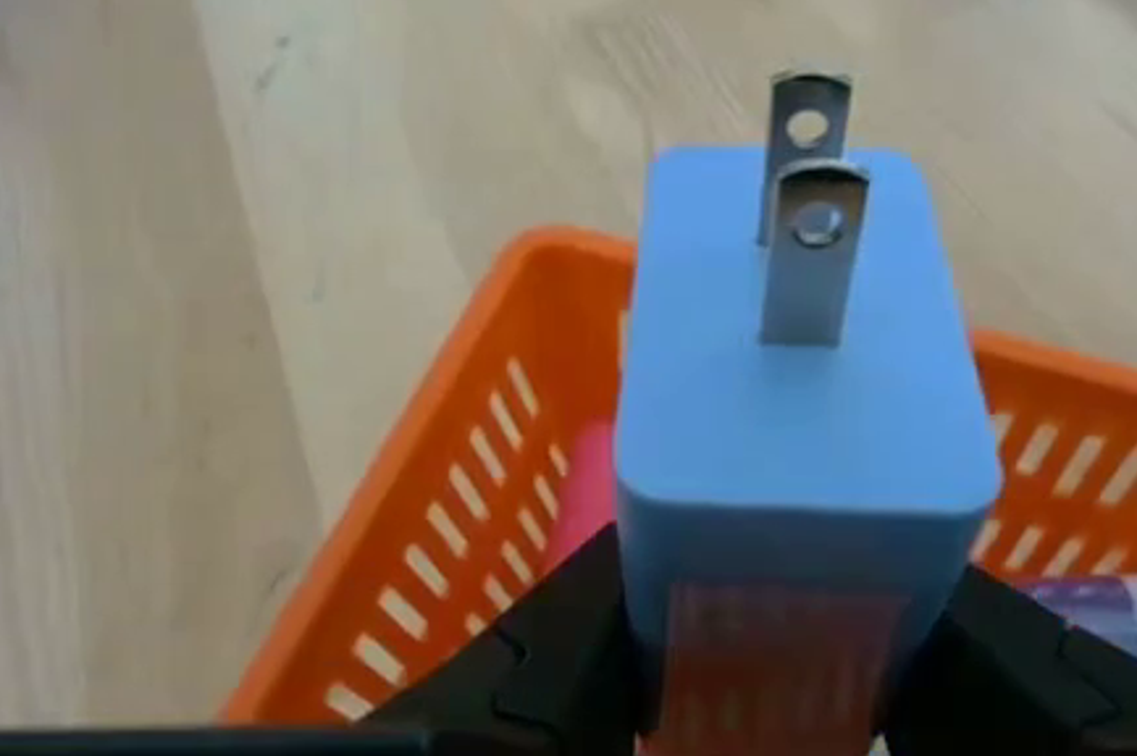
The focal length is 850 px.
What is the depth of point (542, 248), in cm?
13.9
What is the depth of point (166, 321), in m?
0.20
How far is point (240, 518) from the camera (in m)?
0.17
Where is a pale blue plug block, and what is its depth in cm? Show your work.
Location: (807, 455)
Opposite edges: (621, 404), (986, 411)
Apparent size = √((986 - 621)² + (411 - 404)²) = 365 px
True size ≈ 2.8 cm
Depth = focal length × true size / apparent size = 850 × 2.8 / 365 = 6.5 cm
